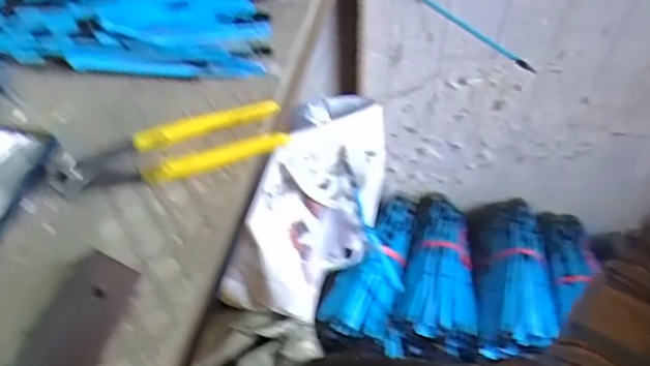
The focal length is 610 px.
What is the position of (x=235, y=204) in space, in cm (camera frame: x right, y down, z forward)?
(-6.3, 1.5, 42.7)

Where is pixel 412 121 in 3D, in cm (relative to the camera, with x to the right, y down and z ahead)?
(14.7, -10.3, 102.1)

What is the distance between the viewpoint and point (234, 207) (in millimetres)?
424

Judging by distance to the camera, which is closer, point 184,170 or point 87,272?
point 87,272

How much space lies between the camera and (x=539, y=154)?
993 millimetres

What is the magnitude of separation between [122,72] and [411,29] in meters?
0.49

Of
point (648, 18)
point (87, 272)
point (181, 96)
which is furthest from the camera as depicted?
point (648, 18)

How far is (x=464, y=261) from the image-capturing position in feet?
3.36

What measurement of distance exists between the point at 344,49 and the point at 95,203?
608mm

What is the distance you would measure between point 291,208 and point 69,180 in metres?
0.47

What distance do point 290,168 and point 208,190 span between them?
41.7cm

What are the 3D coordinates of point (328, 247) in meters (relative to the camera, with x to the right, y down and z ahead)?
(0.006, 0.105, 0.986)

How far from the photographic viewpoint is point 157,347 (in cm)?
35.6

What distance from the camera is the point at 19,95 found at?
48.9 centimetres

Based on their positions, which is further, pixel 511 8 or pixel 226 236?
pixel 511 8

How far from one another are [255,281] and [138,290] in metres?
0.54

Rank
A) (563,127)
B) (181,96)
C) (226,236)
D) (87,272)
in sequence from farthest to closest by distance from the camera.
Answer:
(563,127) → (181,96) → (226,236) → (87,272)

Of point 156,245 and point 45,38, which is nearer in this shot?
point 156,245

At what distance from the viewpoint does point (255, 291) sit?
36.38 inches

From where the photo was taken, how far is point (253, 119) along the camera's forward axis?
0.46m

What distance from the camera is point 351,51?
96.2 centimetres

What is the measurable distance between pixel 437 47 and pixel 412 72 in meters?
0.07

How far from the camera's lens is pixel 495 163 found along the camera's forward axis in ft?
3.46
